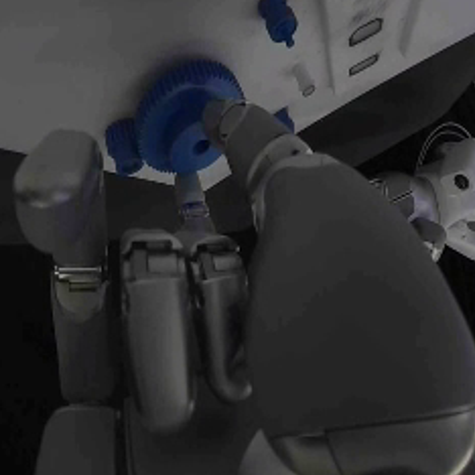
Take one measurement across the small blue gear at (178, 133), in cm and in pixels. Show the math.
Real size ≈ 5.9 cm
Edge pixels: (163, 172), (206, 62)
Apparent size = √((206 - 163)² + (172 - 62)²) = 118 px
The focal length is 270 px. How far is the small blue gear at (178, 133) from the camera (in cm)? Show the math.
Depth = focal length × real size / apparent size = 270 × 5.9 / 118 = 13.5 cm
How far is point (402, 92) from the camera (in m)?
0.306
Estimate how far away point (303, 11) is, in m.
0.126
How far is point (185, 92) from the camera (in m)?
0.122
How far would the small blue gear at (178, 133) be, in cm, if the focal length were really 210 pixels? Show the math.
Depth = focal length × real size / apparent size = 210 × 5.9 / 118 = 10.5 cm
